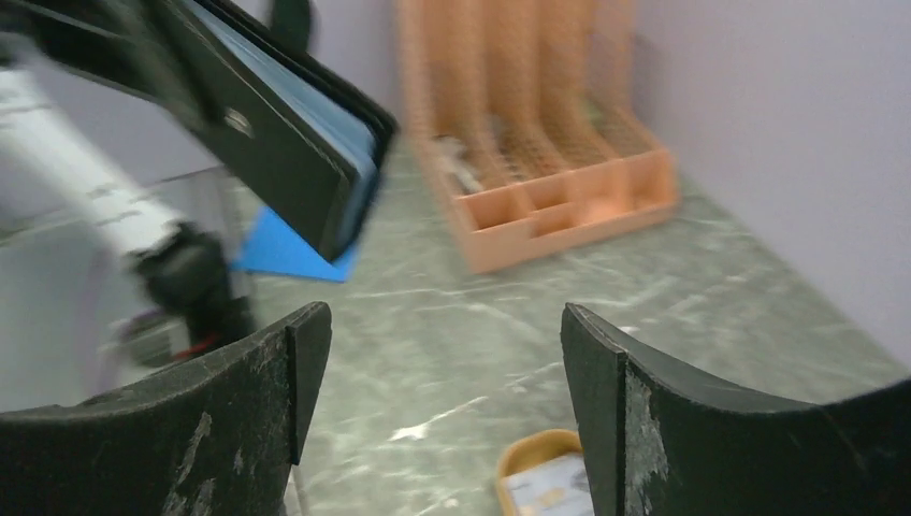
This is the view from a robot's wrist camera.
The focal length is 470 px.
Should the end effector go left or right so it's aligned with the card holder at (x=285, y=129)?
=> left
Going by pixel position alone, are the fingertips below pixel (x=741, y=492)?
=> no
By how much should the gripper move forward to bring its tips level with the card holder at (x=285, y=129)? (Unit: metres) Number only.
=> 0.057
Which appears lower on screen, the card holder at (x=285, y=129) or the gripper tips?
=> the gripper tips
